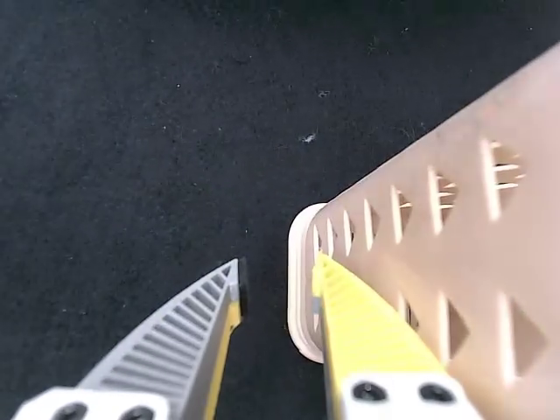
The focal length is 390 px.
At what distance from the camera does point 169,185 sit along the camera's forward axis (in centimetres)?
20.5

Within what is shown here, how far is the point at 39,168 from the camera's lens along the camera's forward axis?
0.20 meters

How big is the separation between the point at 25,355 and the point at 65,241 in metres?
0.05

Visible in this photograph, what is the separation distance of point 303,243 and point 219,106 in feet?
0.30

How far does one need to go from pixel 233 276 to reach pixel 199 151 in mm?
108

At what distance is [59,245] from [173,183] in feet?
0.20

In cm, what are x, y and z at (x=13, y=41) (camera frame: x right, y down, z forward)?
(-14.5, -9.2, 21.5)

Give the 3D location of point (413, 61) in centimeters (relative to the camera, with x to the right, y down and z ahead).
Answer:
(8.7, -9.5, 25.5)

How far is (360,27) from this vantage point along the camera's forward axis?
0.843 ft

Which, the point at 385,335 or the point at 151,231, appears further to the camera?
the point at 151,231

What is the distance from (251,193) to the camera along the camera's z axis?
21.1cm

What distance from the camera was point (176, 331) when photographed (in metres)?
0.10

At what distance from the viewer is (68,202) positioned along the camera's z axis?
7.67 inches

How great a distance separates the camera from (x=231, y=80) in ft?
0.75

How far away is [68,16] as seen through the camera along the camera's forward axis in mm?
225

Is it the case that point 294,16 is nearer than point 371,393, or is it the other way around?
point 371,393

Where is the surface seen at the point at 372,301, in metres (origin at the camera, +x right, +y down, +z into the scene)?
(0.026, 0.026, 0.109)

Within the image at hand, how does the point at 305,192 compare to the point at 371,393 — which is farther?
the point at 305,192

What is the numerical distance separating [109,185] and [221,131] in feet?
0.21

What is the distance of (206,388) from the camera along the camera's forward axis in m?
0.09

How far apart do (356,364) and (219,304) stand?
0.138ft
